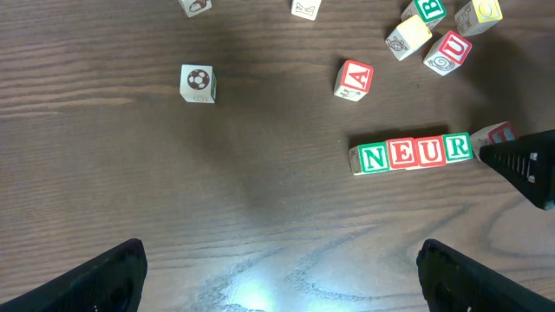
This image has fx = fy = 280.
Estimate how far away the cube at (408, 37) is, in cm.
29.8
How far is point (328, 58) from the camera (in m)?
0.33
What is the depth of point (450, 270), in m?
0.07
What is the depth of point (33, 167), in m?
0.28
